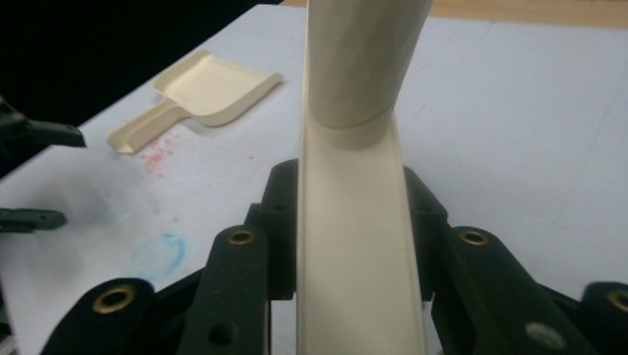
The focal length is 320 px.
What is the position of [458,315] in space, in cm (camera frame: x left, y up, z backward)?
(-2.9, -2.7, -6.3)

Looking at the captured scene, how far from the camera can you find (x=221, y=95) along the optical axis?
38.5 cm

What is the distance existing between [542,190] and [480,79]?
0.13m

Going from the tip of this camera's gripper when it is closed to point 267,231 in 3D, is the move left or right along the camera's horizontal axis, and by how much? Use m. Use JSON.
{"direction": "left", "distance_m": 0.020}

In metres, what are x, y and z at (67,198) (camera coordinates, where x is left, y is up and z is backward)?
(0.257, -0.023, -0.334)

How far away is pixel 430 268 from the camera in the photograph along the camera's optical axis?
78 mm

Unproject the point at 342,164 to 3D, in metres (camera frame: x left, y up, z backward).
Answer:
(-0.008, 0.003, -0.089)

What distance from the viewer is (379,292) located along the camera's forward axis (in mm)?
69

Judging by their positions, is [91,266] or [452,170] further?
[91,266]

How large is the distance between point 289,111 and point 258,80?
8.1 centimetres

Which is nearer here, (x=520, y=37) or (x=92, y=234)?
(x=92, y=234)

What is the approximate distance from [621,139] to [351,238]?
239 mm

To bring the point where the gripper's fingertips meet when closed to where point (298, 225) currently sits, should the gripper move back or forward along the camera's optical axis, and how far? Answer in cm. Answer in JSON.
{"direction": "back", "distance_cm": 3.4}

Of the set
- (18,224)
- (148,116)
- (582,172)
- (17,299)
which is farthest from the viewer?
(148,116)

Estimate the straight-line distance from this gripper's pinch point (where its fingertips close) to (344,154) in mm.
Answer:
25

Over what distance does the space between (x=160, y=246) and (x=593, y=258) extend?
11.21 inches

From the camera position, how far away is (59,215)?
245 mm

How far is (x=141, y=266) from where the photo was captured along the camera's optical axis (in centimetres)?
24.8

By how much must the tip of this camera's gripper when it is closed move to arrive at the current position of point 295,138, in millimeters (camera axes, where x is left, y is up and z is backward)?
(25, 43, -186)

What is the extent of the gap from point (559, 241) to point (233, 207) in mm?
220

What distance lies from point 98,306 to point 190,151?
0.29 meters

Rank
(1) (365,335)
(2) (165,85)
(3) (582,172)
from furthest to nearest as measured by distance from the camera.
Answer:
1. (2) (165,85)
2. (3) (582,172)
3. (1) (365,335)

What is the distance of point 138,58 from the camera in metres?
0.57

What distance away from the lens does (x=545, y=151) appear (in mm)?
220

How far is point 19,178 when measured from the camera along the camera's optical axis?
0.39 m

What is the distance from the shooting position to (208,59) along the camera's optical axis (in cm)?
46.1

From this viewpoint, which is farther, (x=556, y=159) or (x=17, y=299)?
(x=17, y=299)
